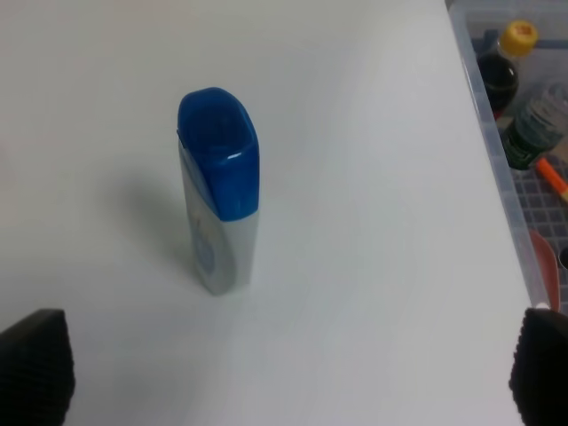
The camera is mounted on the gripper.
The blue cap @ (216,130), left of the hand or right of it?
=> Should be left.
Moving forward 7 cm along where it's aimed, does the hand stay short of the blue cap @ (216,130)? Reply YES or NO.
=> YES
